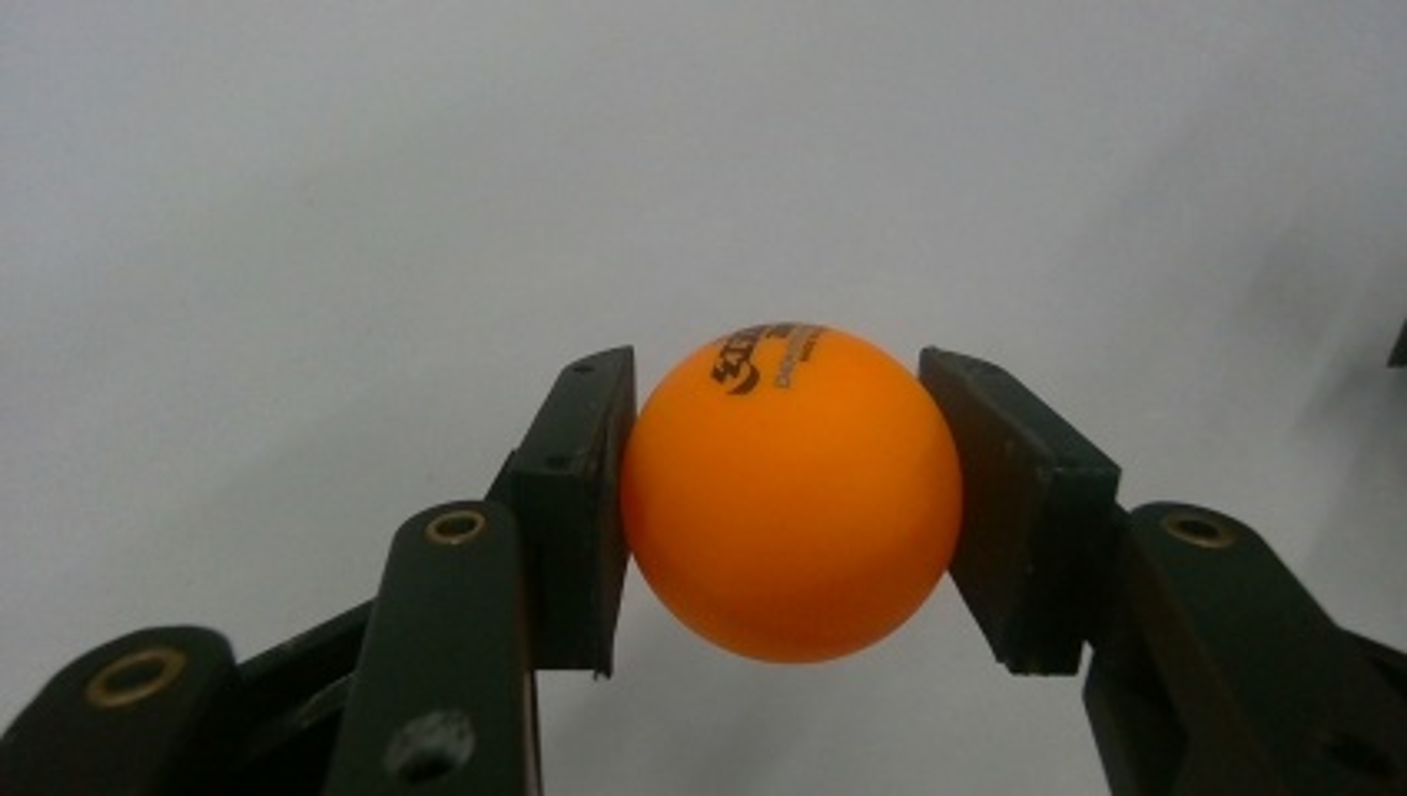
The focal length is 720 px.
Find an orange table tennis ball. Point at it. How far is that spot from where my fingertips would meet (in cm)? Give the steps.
Where the fingertips would meet: at (768, 411), depth: about 11.2 cm
Orange table tennis ball: at (794, 479), depth: about 7.7 cm
Forward = object depth - fingertip depth = 7.7 - 11.2 = -3.5 cm
Right of the fingertips: about 0.0 cm
Down from the fingertips: about 0.7 cm
Total distance = sqrt(forward^2 + right^2 + down^2) = sqrt((-3.5)^2 + 0.0^2 + 0.7^2) = 3.6 cm
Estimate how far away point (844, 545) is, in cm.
7.7
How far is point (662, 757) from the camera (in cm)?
14.4
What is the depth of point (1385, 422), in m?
0.214
